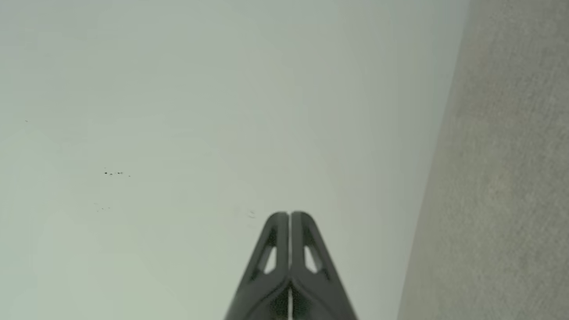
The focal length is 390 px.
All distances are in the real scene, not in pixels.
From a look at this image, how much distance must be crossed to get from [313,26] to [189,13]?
0.570ft

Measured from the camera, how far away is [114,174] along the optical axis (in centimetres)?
67.1

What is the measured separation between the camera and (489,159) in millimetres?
237

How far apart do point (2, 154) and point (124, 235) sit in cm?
24.9

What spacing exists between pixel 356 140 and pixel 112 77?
15.51 inches

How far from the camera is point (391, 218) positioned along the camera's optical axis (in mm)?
700

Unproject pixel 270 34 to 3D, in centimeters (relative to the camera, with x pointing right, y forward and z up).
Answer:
(-2.0, 56.5, 17.7)

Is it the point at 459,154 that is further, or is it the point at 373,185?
the point at 373,185

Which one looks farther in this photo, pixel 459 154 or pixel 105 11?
pixel 105 11

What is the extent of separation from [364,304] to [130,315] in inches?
20.85

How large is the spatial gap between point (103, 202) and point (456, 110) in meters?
0.627

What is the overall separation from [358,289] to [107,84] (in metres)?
0.605

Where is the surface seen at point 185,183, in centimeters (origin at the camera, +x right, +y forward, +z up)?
(-17.5, 67.7, -4.2)

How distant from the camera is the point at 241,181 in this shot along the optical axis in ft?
2.208

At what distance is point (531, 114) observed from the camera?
19.9 centimetres

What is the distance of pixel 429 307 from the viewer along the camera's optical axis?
1.083ft

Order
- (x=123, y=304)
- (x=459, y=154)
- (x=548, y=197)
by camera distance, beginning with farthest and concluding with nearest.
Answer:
(x=123, y=304), (x=459, y=154), (x=548, y=197)

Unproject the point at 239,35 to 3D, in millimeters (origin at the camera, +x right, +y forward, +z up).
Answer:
(-64, 567, 177)

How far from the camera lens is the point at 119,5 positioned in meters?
0.551

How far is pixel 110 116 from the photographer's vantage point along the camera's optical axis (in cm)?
62.4

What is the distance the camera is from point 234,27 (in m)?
0.562

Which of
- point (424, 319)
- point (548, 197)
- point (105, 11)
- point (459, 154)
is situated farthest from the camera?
point (105, 11)

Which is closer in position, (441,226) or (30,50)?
(441,226)
